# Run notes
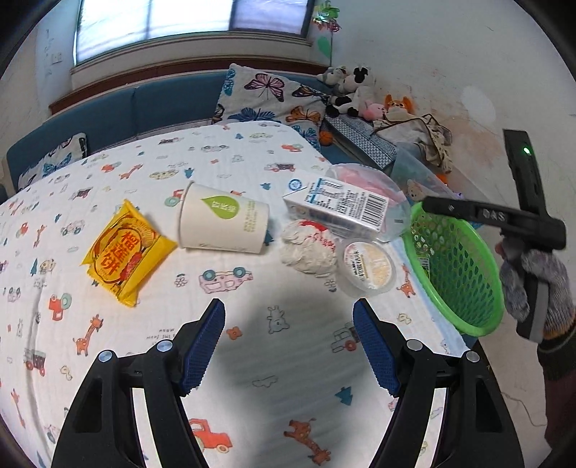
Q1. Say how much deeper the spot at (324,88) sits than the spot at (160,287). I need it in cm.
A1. Along the depth axis, the spot at (324,88) lies beyond the spot at (160,287) by 90.6 cm.

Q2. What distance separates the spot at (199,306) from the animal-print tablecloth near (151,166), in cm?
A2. A string stretched from the spot at (199,306) to the animal-print tablecloth near (151,166) would measure 28.2 cm.

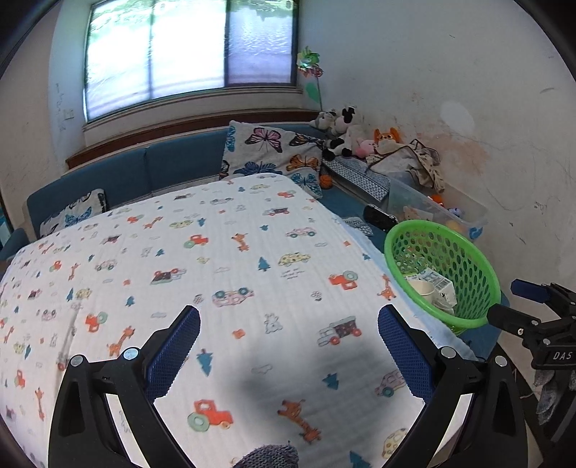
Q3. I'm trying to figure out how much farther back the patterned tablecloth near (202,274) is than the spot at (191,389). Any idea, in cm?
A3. The difference in camera distance, the patterned tablecloth near (202,274) minus the spot at (191,389), is 13.2 cm.

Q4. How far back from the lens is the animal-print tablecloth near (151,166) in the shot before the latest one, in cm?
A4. As far as I can tell, the animal-print tablecloth near (151,166) in the shot before the latest one is 32.0 cm from the camera.

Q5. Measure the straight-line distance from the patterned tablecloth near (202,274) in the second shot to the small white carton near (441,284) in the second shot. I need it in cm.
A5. The distance separating the patterned tablecloth near (202,274) in the second shot and the small white carton near (441,284) in the second shot is roughly 45.0 cm.

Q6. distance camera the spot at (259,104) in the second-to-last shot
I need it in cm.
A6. From where the picture was taken, the spot at (259,104) in the second-to-last shot is about 93.2 cm away.

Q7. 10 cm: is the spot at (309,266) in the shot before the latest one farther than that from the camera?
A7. Yes.

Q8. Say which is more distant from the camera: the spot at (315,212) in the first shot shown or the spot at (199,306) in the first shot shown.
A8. Of the pair the spot at (315,212) in the first shot shown and the spot at (199,306) in the first shot shown, the one farther out is the spot at (315,212) in the first shot shown.

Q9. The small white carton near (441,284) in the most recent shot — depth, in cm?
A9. The small white carton near (441,284) in the most recent shot is at a depth of 37.3 cm.

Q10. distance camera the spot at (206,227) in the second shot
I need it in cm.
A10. In camera coordinates, the spot at (206,227) in the second shot has a depth of 40.1 cm.

